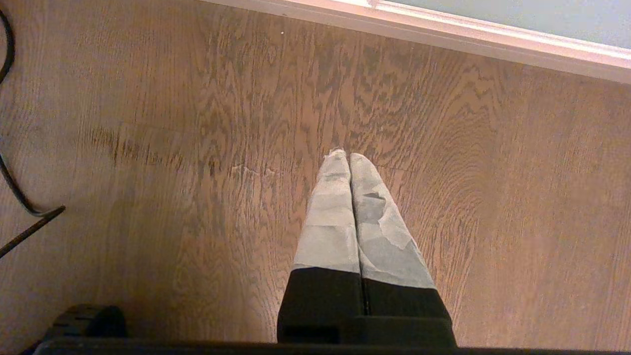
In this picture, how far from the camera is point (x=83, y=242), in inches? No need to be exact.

23 in.

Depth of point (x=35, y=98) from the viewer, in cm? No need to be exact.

Estimated at 56 cm.

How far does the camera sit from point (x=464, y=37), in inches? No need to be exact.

I'd say 21 in.

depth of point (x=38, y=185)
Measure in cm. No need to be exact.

I'd estimate 57 cm.

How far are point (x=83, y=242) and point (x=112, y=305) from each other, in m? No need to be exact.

~0.13 m

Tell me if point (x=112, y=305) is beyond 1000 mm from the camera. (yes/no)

no

